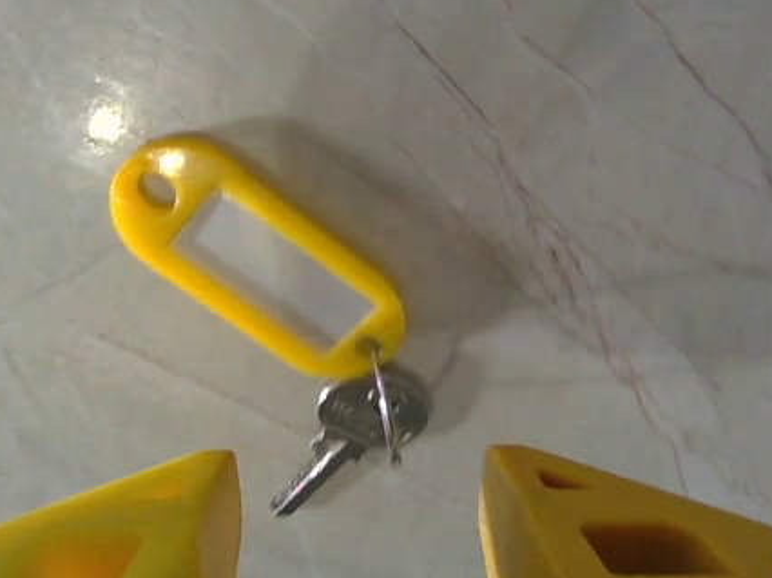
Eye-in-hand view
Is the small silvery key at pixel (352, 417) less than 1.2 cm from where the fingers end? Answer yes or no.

No.

